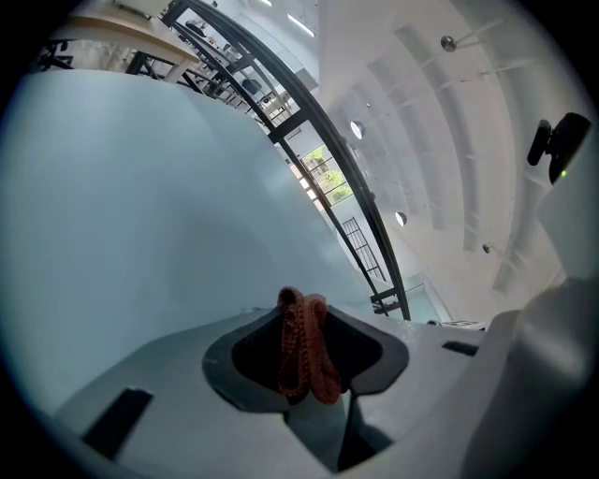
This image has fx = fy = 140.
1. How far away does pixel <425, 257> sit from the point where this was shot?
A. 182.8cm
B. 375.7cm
B. 375.7cm
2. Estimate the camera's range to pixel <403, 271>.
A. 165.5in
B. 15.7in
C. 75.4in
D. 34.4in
A. 165.5in
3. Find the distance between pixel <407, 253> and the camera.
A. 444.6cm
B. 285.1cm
A. 444.6cm
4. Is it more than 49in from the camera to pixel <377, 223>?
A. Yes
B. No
B. No
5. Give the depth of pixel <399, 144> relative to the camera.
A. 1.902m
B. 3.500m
B. 3.500m
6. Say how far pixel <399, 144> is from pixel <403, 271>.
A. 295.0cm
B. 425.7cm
B. 425.7cm
